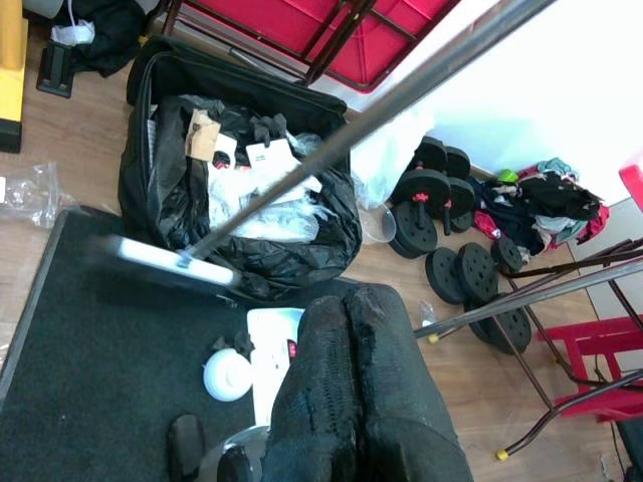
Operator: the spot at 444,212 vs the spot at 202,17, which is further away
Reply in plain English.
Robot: I'd go with the spot at 444,212.
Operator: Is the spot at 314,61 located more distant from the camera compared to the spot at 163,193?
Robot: yes
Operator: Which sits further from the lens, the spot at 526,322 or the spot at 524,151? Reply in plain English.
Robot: The spot at 524,151 is the more distant one.
